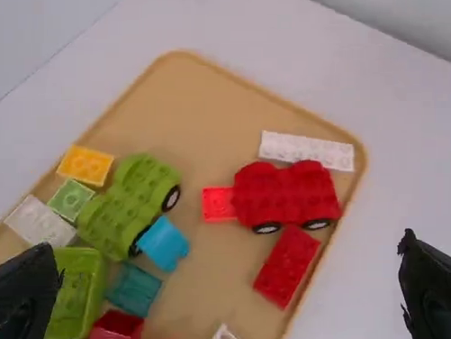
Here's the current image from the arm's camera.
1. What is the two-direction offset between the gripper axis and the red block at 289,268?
2.0 in to the right; 6.2 in down
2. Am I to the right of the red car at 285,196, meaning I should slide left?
nope
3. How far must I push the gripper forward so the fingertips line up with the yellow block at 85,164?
8.7 in
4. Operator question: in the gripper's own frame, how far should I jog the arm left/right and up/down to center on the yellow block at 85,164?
5.4 in to the left; 4.1 in down
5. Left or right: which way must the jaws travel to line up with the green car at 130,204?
left
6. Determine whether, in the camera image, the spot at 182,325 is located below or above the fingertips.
below
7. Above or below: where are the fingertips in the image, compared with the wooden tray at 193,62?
below
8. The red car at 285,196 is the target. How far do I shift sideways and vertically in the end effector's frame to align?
2.0 in to the right; 4.6 in down
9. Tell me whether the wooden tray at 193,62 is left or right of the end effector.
left
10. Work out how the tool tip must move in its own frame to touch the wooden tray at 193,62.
1.7 in to the left; 1.5 in down; 13.8 in forward
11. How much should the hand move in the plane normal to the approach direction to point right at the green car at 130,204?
3.4 in to the left; 4.8 in down
